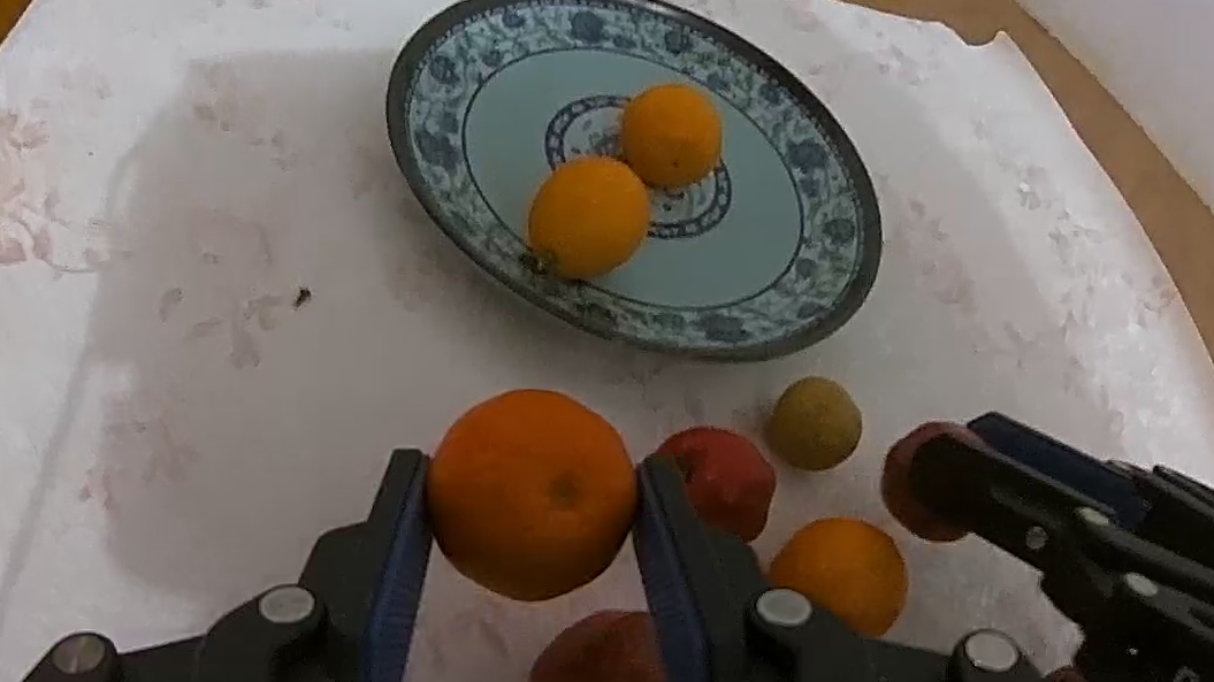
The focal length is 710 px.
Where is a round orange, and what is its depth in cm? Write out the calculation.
Position in the image: (667, 125)
Opposite edges: (671, 83), (671, 190)
Apparent size = 190 − 83 = 107 px
Actual size ≈ 3.5 cm
Distance from the camera = focal length × actual size ÷ apparent size = 710 × 3.5 ÷ 107 = 23.2 cm
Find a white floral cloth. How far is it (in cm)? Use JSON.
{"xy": [162, 312], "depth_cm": 17.1}
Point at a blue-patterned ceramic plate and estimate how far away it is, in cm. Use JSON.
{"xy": [757, 260], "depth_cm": 22.3}
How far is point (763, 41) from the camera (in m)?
0.32
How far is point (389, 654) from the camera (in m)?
0.08
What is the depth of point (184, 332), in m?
0.17
